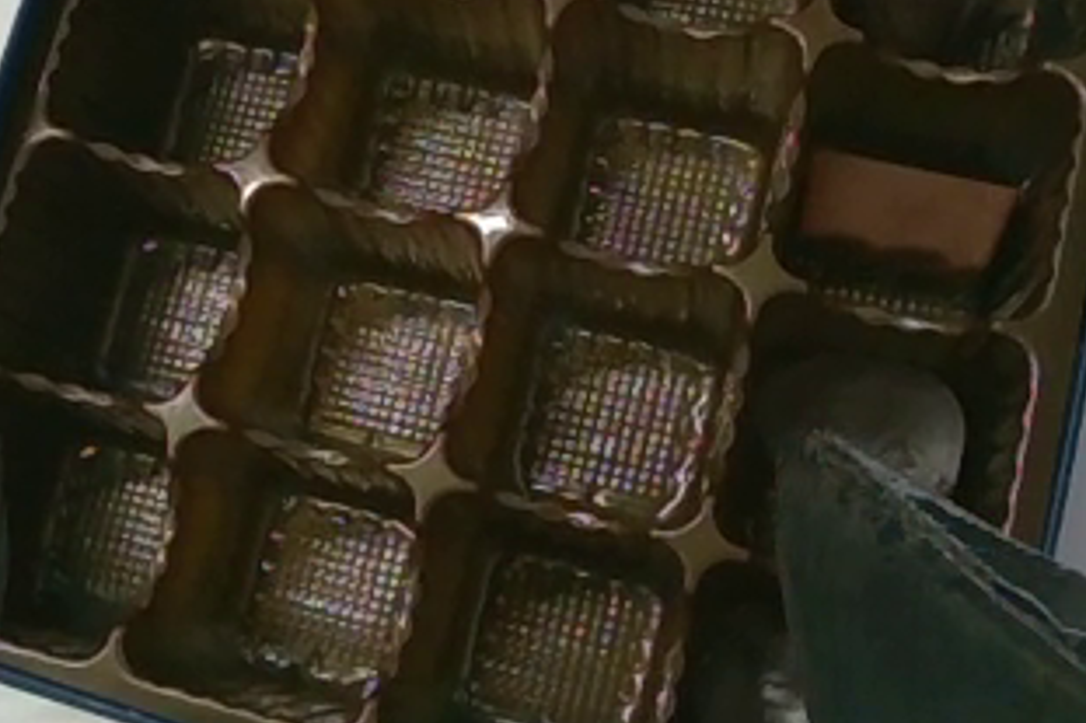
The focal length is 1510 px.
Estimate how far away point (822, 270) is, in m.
0.27
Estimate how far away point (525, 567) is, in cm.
27.3
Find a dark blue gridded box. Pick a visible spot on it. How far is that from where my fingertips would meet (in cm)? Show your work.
Where the fingertips would meet: pixel (384, 462), depth ≈ 15.0 cm
Dark blue gridded box: pixel (577, 43), depth ≈ 26.4 cm
Ahead = object depth - fingertip depth = 26.4 - 15.0 = 11.4 cm
Right of the fingertips ≈ 3.3 cm
Down from the fingertips ≈ -6.0 cm
Total distance = √(ahead² + right² + down²) = √(11.4² + 3.3² + (-6.0)²) = 13.3 cm
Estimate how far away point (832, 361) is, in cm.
25.5
